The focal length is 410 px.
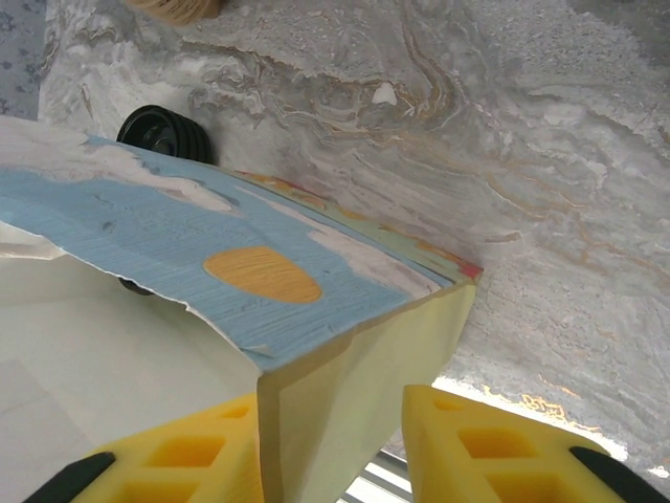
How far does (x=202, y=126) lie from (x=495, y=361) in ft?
1.177

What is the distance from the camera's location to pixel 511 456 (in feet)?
0.231

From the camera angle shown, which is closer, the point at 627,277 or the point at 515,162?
the point at 627,277

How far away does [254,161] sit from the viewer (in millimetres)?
399

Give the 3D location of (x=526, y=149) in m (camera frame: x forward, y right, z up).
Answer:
(0.288, 0.134, 0.073)

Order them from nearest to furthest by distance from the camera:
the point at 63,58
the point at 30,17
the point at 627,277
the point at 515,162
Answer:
the point at 627,277 < the point at 515,162 < the point at 63,58 < the point at 30,17

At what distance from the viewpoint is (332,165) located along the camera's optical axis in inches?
14.16

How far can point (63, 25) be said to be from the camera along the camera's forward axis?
1.764ft

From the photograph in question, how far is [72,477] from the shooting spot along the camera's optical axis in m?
0.059

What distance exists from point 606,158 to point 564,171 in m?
0.025

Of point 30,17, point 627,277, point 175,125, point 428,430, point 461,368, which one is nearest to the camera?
point 428,430

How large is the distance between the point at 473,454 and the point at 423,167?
0.901ft

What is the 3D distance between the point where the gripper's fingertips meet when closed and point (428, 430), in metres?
0.028

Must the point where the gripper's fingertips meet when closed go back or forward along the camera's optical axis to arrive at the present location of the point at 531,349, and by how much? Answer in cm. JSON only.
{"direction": "forward", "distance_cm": 19.7}

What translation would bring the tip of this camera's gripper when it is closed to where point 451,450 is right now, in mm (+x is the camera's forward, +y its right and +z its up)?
(-30, 17, 5)

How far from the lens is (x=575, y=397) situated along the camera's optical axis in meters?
0.279

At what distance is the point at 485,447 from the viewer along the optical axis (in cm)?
7.2

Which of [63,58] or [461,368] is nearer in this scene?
[461,368]

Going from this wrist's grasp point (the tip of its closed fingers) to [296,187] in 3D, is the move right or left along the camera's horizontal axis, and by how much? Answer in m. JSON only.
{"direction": "left", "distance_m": 0.037}

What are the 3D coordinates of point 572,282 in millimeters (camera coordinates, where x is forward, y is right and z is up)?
(277, 161, -21)

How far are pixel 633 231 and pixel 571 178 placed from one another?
2.00 inches

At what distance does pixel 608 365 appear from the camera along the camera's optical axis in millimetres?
269

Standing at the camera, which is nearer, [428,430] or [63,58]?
[428,430]

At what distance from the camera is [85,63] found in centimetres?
51.9

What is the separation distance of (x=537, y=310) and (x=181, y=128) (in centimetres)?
34.1

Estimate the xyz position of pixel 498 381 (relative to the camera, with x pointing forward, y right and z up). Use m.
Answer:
(0.302, 0.120, -0.096)

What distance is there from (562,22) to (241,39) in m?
0.284
